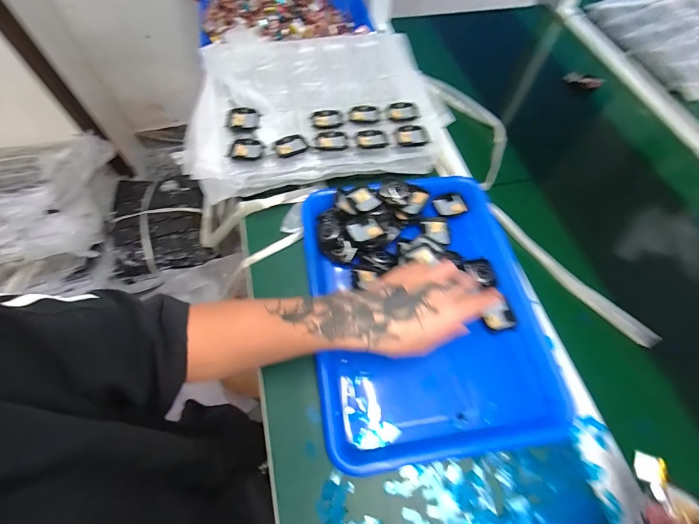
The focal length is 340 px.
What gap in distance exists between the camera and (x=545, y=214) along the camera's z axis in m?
0.964

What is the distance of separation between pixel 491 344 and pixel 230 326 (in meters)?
0.285

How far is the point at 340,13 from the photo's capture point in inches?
26.54

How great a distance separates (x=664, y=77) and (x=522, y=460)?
72.4cm

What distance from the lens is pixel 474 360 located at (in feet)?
1.247

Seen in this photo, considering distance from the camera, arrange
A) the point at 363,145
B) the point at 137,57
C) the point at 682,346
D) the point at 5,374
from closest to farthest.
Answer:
the point at 5,374
the point at 363,145
the point at 682,346
the point at 137,57

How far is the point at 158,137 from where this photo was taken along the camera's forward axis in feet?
4.586

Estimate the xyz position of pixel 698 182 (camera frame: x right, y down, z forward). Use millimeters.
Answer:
(797, -181, 770)

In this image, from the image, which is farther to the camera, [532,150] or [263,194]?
[532,150]

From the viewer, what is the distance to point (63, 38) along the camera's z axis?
1.115m

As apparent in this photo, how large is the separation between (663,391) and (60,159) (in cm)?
163.6

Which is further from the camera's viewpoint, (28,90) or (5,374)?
(28,90)

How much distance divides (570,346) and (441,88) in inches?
30.72

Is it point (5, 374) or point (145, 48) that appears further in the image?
point (145, 48)

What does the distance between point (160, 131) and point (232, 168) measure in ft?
3.934

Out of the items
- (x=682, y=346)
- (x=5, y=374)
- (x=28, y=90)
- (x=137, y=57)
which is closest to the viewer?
(x=5, y=374)

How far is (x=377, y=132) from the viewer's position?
47.8cm

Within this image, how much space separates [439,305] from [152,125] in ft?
4.911

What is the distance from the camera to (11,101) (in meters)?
1.071

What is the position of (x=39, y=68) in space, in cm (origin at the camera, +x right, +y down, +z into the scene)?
(-93.6, -58.4, 102.0)

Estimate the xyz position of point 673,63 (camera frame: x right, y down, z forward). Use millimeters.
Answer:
(594, -364, 619)

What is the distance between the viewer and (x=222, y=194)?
45.8 centimetres

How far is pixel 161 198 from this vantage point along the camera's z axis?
3.488ft
